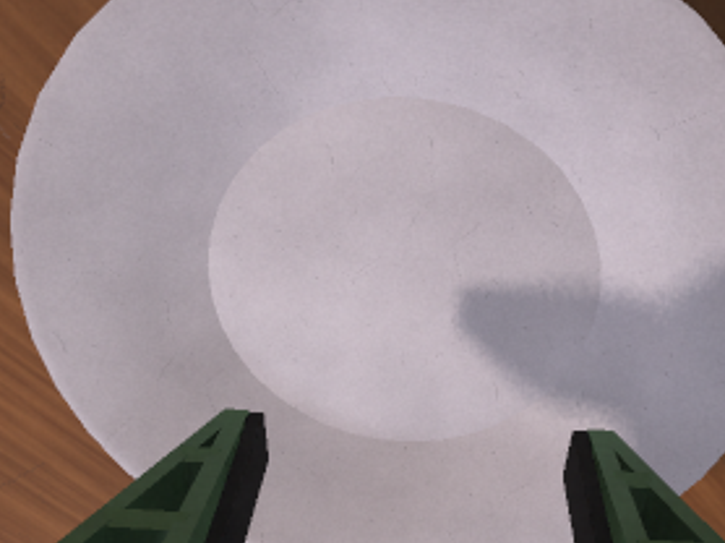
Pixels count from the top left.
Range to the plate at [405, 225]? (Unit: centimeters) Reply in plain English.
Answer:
15.7 centimetres, roughly.
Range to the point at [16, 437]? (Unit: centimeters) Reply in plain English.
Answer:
20.7 centimetres, roughly.
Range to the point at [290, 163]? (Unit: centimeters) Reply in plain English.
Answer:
15.3 centimetres, roughly.
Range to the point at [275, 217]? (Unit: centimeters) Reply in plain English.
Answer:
16.0 centimetres, roughly.
